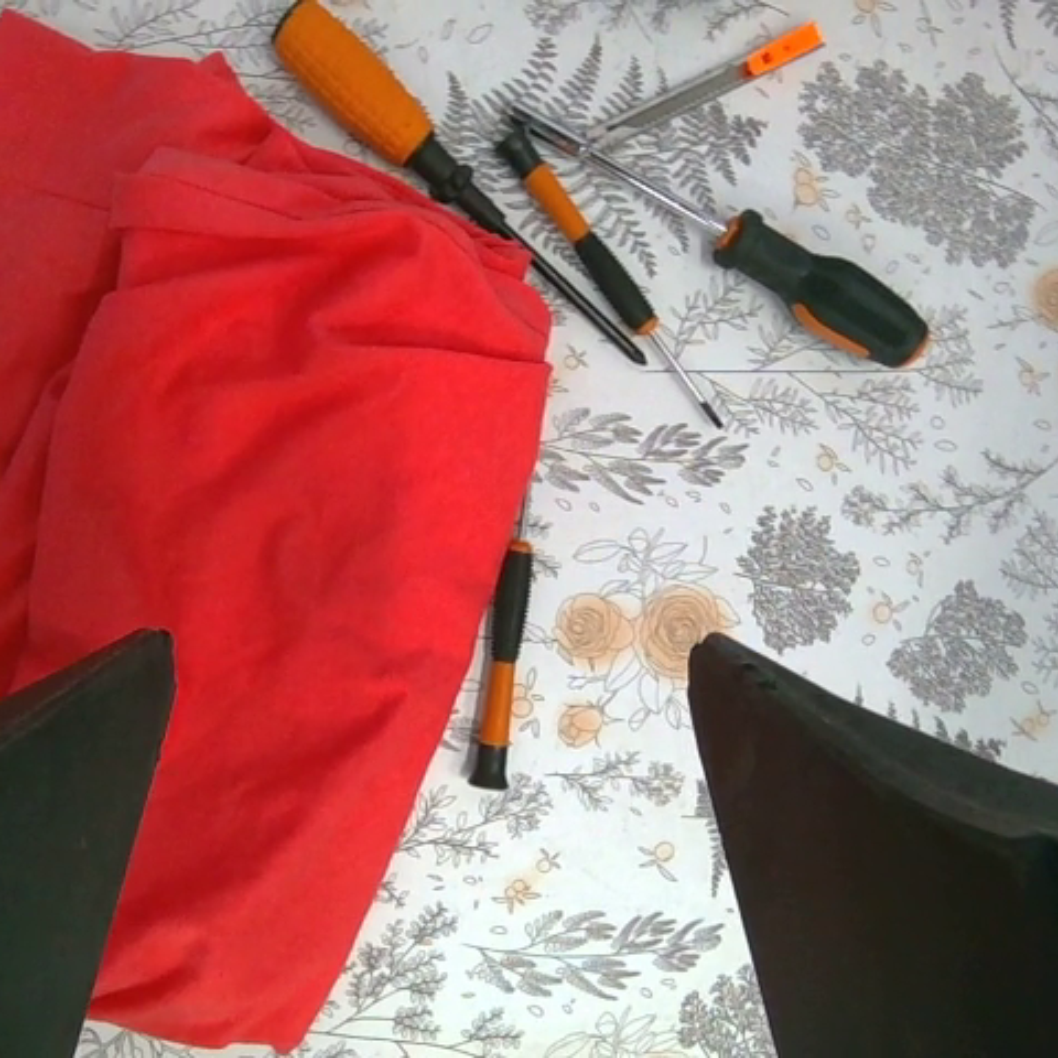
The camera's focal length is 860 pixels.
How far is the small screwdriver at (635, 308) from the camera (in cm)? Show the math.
Physical size: about 14.4 cm
Edge pixels: (508, 136), (722, 427)
Size in pixels = sqrt((722 - 508)^2 + (427 - 136)^2) = 361 px
Depth = focal length * physical size / size in pixels = 860 * 14.4 / 361 = 34.3 cm
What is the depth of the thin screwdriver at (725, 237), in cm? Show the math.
Physical size: about 19.2 cm
Edge pixels: (511, 114), (923, 350)
Size in pixels = sqrt((923 - 511)^2 + (350 - 114)^2) = 475 px
Depth = focal length * physical size / size in pixels = 860 * 19.2 / 475 = 34.8 cm
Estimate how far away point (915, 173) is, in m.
0.38
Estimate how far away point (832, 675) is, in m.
0.37
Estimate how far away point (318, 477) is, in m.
0.29
